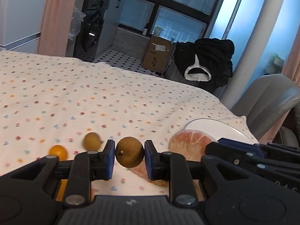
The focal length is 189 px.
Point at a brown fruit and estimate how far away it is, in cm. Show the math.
Position in the image: (129, 152)
Opposite edges: (129, 136), (129, 168)
Apparent size = 168 − 136 = 32 px
Real size ≈ 2.5 cm
Distance = focal length × real size / apparent size = 189 × 2.5 / 32 = 14.8 cm
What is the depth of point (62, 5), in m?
1.03
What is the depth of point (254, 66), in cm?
110.5
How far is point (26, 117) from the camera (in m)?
0.26
